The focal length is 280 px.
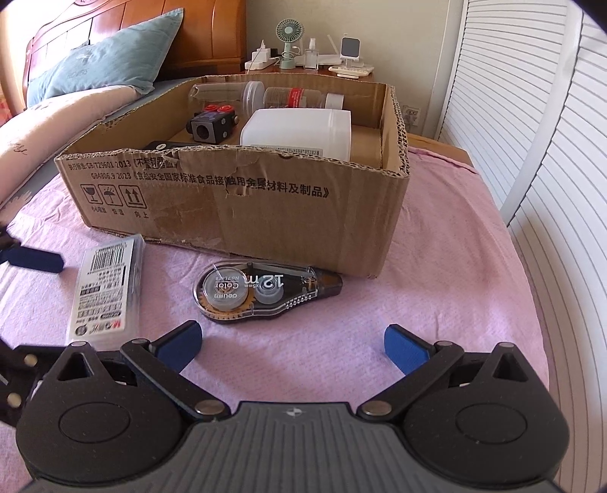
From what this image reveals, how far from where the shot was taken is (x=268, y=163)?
0.412 ft

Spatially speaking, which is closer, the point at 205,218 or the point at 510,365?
the point at 510,365

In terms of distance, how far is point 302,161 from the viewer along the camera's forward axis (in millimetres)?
121

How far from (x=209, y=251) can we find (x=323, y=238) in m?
0.08

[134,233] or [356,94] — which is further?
[356,94]

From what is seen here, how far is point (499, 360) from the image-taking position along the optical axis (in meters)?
0.07

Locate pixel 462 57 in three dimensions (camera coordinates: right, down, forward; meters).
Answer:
(0.632, -0.769, 0.724)

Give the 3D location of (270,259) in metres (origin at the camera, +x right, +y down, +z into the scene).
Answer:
(-0.015, -0.001, 0.175)

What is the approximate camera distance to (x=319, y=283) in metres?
0.16

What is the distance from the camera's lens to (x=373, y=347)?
147mm

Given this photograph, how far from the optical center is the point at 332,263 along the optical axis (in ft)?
0.54

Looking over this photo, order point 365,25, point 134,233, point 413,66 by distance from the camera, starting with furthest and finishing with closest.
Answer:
point 413,66
point 365,25
point 134,233

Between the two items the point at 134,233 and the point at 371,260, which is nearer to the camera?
the point at 371,260

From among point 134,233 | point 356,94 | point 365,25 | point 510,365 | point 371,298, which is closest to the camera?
point 510,365

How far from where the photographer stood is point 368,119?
314 millimetres

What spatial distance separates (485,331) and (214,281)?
0.571 feet

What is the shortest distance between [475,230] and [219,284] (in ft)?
0.70

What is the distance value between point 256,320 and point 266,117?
0.521ft

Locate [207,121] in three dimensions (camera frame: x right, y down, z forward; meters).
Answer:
(-0.090, -0.143, 0.257)

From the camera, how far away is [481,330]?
0.15m

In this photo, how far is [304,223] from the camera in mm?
147

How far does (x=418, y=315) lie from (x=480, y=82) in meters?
0.90

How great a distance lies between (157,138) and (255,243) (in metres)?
0.21
